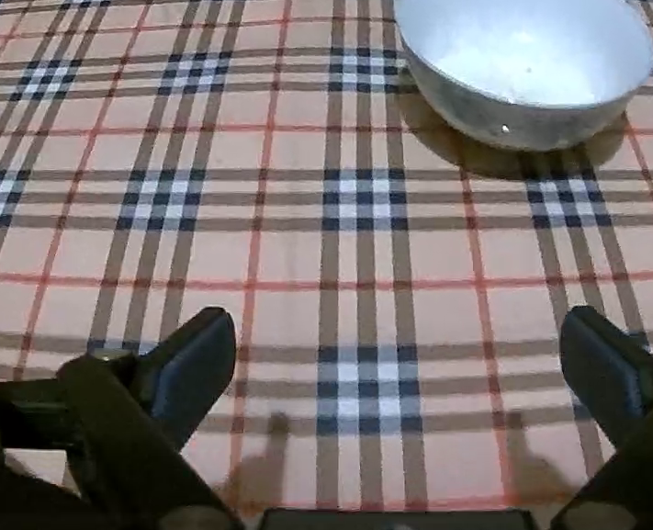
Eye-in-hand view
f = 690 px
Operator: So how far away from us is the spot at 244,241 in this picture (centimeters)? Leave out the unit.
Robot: 32
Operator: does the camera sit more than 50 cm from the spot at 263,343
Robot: no
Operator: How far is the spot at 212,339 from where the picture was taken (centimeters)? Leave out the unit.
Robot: 14
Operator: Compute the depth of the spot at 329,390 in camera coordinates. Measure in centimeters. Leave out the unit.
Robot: 27
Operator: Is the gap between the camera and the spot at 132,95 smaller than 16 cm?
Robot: no
